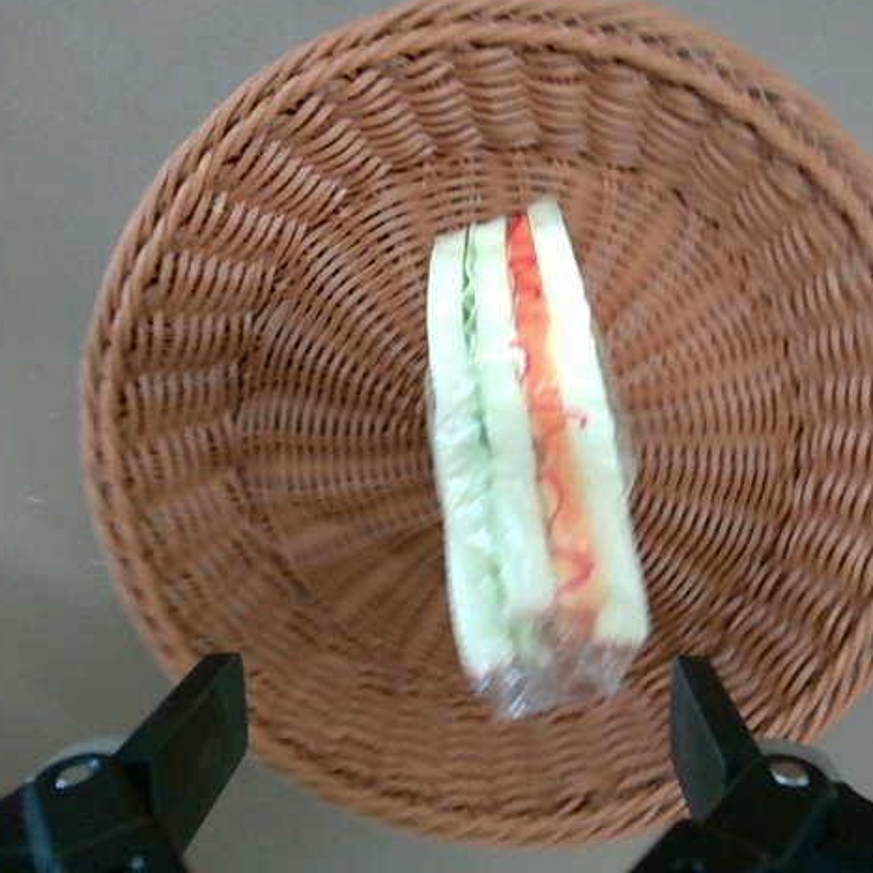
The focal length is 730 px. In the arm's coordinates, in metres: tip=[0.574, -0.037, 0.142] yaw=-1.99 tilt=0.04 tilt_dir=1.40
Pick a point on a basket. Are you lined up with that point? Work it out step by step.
Basket: at (763, 288)
Spot straight below the gripper: (468, 644)
Error right in the picture: about 0.101 m
Error up in the picture: about 0.085 m
Picture right, in the arm's axes = (cos(yaw), sin(yaw)) = (cos(-1.99), sin(-1.99)) = (-0.407, -0.913)
Picture up, in the arm's axes = (-sin(yaw), cos(yaw)) = (0.913, -0.407)
Move = error right * picture right + error up * picture up = 0.101 * (-0.407, -0.913) + 0.085 * (0.913, -0.407) = (0.036, -0.127) m
Target = tip + move = (0.574, -0.037) + (0.036, -0.127) = (0.610, -0.164) m
Length of the move = sqrt(0.036^2 + (-0.127)^2) = 0.132 m
Lined up (within 0.02 m)? 0.132 >= 0.02, so no
